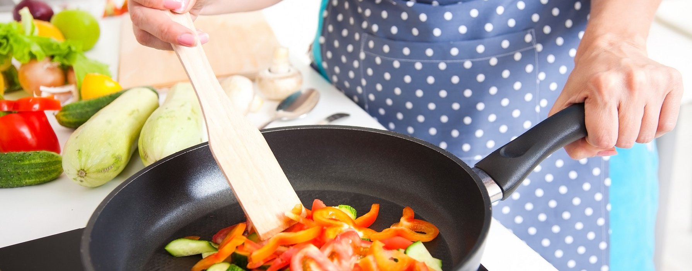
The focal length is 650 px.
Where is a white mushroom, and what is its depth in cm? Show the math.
Pixel: (280, 77)
Edges: (271, 99), (288, 49)
Size in the image = sqrt((288 - 271)^2 + (99 - 49)^2) = 53 px
Real size ≈ 5.8 cm
Depth = focal length * real size / size in the image = 650 * 5.8 / 53 = 71.1 cm
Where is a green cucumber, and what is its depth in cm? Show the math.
Pixel: (86, 108)
Edges: (57, 120), (152, 87)
Size in the image = sqrt((152 - 57)^2 + (120 - 87)^2) = 101 px
Real size ≈ 9.9 cm
Depth = focal length * real size / size in the image = 650 * 9.9 / 101 = 63.7 cm
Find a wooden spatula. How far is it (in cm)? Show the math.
Pixel: (238, 148)
Edges: (169, 12), (282, 228)
Size in the image = sqrt((282 - 169)^2 + (228 - 12)^2) = 244 px
Real size ≈ 17.9 cm
Depth = focal length * real size / size in the image = 650 * 17.9 / 244 = 47.7 cm
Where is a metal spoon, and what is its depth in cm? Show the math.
Pixel: (295, 106)
Edges: (259, 126), (319, 92)
Size in the image = sqrt((319 - 259)^2 + (126 - 92)^2) = 69 px
Real size ≈ 7.3 cm
Depth = focal length * real size / size in the image = 650 * 7.3 / 69 = 68.8 cm
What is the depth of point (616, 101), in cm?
48.3
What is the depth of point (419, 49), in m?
0.65
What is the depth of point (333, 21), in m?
0.74
